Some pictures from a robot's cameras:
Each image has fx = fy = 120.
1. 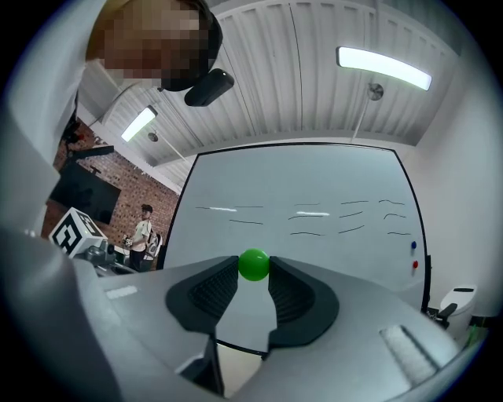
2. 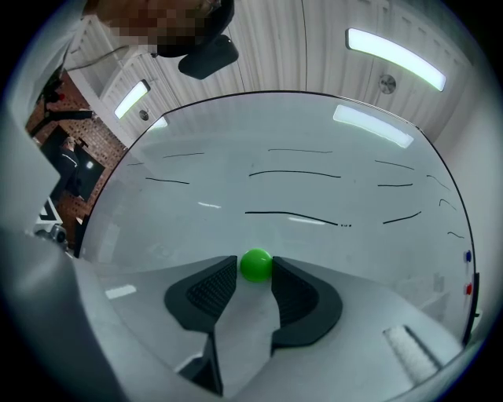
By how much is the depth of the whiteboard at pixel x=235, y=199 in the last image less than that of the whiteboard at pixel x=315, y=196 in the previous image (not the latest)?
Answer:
28.7 centimetres
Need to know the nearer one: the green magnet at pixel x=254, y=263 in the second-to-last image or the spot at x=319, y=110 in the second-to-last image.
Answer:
The green magnet at pixel x=254, y=263 in the second-to-last image
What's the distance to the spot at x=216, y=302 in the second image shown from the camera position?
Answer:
6.7 centimetres
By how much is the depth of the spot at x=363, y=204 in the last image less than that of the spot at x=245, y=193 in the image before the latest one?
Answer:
39.1 centimetres
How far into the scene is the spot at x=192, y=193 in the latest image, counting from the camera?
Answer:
14.4 centimetres
